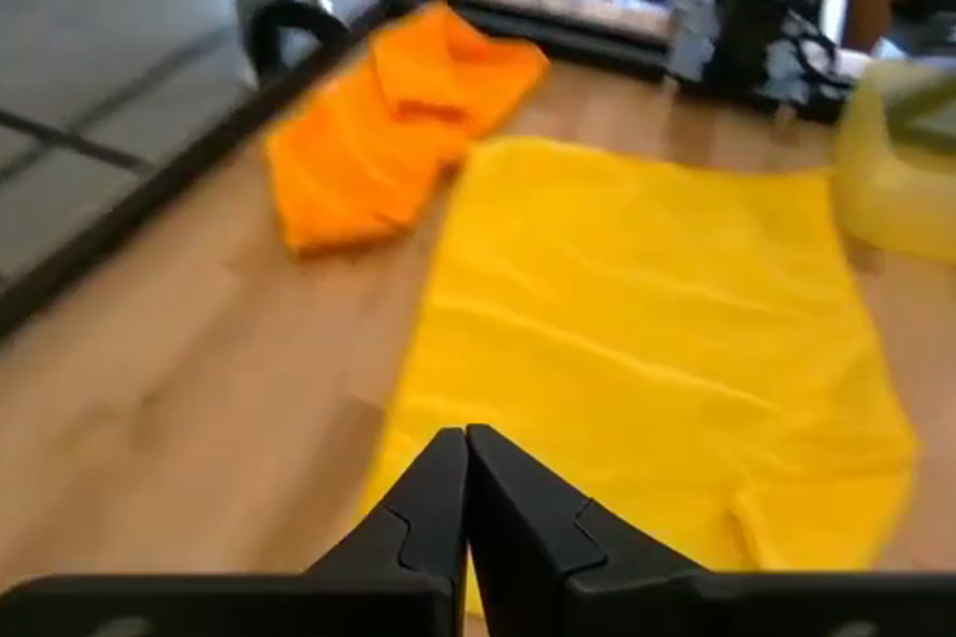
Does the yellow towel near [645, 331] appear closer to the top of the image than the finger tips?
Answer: Yes.
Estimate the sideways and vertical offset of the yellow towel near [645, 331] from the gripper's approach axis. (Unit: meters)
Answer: The gripper should go 0.140 m right and 0.066 m down.
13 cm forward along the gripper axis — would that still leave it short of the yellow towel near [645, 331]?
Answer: Yes.
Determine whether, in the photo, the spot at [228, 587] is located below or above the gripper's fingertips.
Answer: In the photo, the spot at [228, 587] is below the gripper's fingertips.
